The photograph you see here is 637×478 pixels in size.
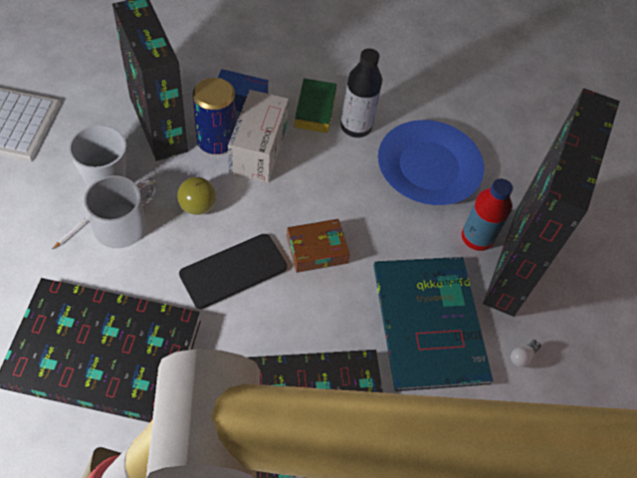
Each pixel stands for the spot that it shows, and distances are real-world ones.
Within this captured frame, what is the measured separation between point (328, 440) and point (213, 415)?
8.7 cm

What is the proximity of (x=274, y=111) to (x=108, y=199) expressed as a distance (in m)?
0.300

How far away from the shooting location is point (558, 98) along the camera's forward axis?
4.572ft

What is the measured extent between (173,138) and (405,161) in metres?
0.390

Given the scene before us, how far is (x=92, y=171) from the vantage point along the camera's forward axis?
44.05 inches

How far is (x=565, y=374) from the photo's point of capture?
1101 mm

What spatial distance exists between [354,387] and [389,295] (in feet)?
0.523

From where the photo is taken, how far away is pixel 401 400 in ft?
1.474

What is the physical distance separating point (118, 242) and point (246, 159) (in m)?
0.238

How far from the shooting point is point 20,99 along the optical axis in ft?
4.150

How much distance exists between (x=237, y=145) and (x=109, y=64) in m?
0.345

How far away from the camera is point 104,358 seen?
40.17 inches

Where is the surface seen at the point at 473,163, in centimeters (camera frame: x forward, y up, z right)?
(127.9, 12.7, 26.2)

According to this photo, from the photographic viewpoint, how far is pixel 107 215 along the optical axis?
1173mm

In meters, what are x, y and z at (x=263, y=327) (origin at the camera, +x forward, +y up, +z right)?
(1.099, -0.129, -0.081)

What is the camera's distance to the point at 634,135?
135.9 cm

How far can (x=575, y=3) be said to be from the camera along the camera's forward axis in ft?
5.044

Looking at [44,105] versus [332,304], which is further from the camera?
[44,105]

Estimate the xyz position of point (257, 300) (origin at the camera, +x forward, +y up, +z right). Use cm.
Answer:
(112.2, -9.2, -9.2)
